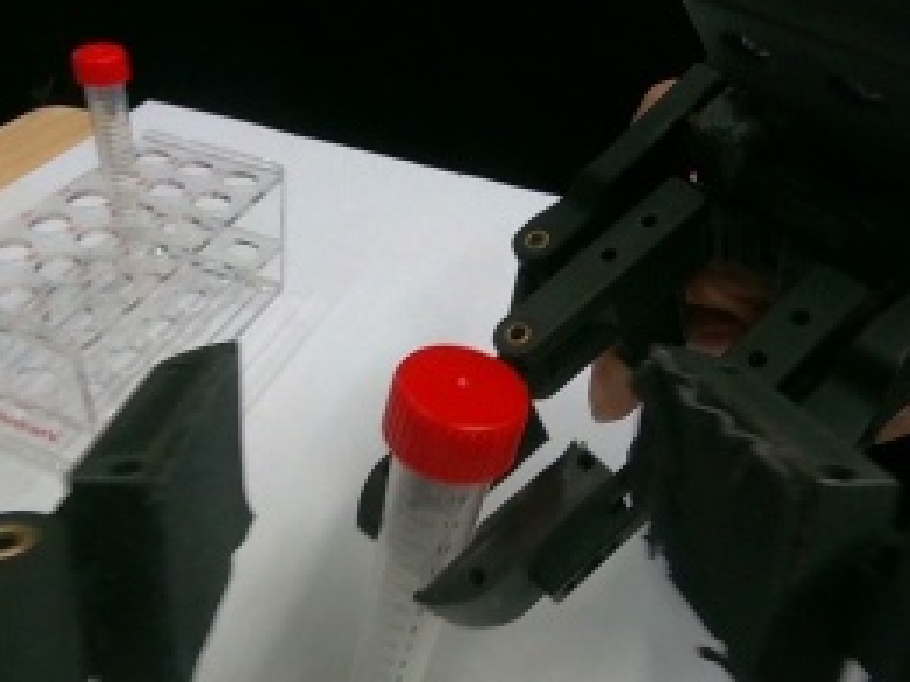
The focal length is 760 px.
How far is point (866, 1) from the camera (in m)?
0.11
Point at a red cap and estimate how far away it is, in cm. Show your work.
Location: (456, 417)
Opposite edges: (391, 399), (524, 430)
Size in the image = sqrt((524 - 391)**2 + (430 - 399)**2) = 137 px
Physical size ~ 2.0 cm
Depth = focal length * physical size / size in the image = 760 * 2.0 / 137 = 11.1 cm
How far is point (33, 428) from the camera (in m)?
0.30
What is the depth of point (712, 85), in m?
0.15
